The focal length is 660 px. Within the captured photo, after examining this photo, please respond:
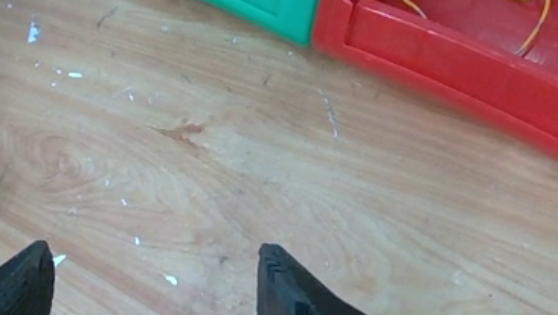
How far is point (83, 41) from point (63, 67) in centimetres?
1.8

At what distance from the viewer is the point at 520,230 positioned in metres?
0.271

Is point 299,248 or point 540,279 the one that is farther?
point 299,248

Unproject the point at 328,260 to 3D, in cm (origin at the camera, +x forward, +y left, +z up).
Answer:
(28.3, -2.0, -4.4)

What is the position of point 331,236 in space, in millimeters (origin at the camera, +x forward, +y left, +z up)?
(285, -21, -34)

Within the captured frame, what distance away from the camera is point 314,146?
299mm

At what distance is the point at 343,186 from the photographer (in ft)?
0.955

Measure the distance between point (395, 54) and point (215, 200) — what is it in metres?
0.102

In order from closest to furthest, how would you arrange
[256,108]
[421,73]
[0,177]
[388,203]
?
[421,73]
[388,203]
[256,108]
[0,177]

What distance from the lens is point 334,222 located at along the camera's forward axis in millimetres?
287

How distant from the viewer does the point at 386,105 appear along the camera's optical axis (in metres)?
0.298

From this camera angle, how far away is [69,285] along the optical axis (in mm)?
305

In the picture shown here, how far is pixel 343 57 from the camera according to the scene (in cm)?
27.6

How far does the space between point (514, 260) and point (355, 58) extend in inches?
3.94

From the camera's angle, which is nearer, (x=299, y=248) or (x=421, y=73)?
(x=421, y=73)

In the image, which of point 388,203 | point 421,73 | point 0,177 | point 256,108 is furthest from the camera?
point 0,177

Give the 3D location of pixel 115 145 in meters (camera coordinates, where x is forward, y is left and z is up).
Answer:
(0.322, 0.083, 0.006)

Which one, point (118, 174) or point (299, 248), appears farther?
point (118, 174)

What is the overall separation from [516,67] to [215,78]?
137mm

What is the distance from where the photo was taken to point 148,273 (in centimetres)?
29.8

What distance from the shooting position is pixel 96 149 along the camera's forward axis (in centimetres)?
32.4

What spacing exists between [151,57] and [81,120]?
0.049 meters

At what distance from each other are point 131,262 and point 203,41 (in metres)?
0.115
